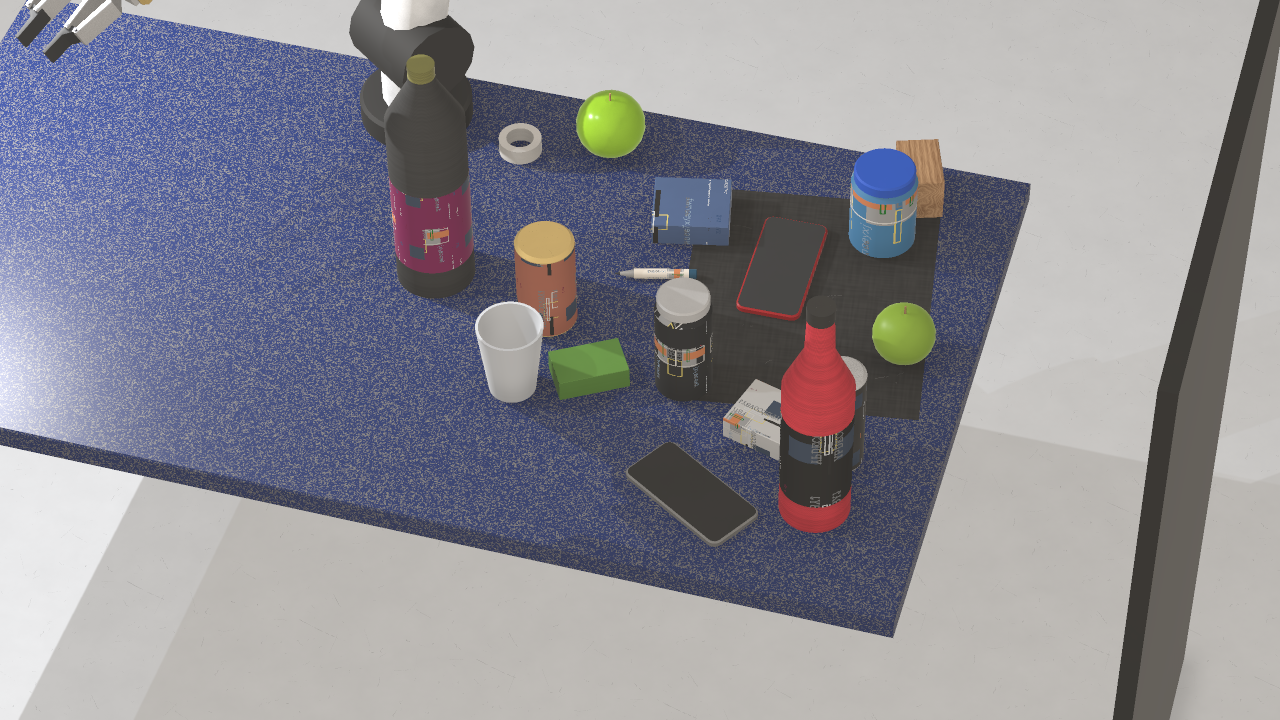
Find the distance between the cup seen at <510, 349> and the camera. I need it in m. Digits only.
3.80
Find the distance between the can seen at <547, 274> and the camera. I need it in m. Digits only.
3.86
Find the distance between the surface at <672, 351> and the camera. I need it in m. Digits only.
3.81
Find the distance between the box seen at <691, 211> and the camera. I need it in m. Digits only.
4.03
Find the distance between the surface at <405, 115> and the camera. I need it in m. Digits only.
3.81
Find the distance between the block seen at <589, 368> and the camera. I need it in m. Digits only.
3.87
